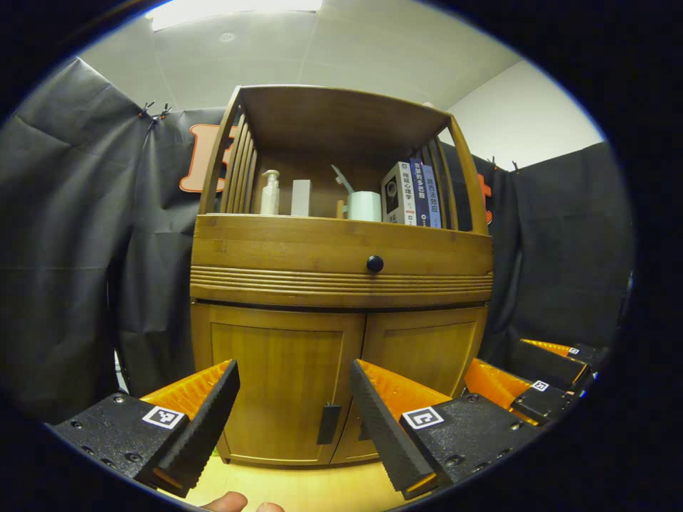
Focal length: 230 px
Q1. What distance separates the surface at <162, 166> from the camera? Roughly is fine.
A1. 57 cm

Q2. From the camera, how far is the surface at <322, 266>? Roughly is fine.
A2. 31 cm

Q3. need distance the surface at <358, 325> to the surface at <322, 266>
Roughly is fine.
A3. 12 cm

Q4. Depth of the surface at <360, 230> from the viewer? Roughly is fine.
A4. 33 cm

Q5. Which is the closer of the two, the surface at <349, 301> or the surface at <485, 268>?
A5. the surface at <349, 301>

Q6. At what distance from the camera does the surface at <358, 325> appear? Roughly is fine.
A6. 33 cm

